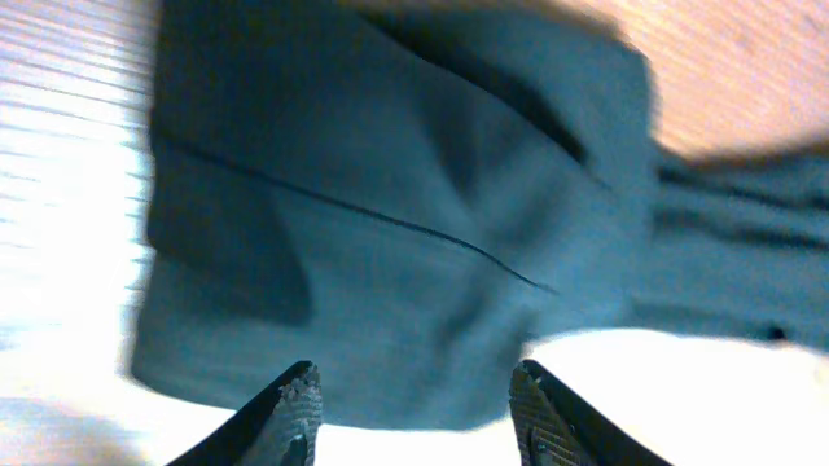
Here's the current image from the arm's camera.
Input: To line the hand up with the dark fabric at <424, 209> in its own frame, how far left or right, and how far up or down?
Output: In the gripper's frame, pointing the fingers straight at the dark fabric at <424, 209> calls for a shift of 0.003m to the right and 0.022m up.
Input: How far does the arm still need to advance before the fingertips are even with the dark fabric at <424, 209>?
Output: For the fingertips to be even with the dark fabric at <424, 209>, the arm must advance 0.049m.
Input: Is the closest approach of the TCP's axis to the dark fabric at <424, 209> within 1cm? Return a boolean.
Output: false
